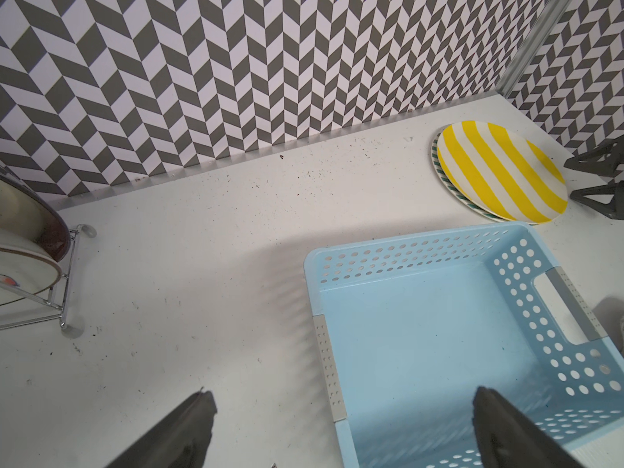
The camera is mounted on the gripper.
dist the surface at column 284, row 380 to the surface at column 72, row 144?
Just about 38.3 cm.
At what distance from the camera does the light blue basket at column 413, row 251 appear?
31.9 cm from the camera.
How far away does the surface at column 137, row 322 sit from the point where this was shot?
It's roughly 30.1 cm from the lens.
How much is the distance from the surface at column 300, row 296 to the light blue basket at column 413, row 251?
Approximately 15.0 cm.
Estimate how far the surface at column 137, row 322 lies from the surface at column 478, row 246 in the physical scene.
About 42.8 cm.
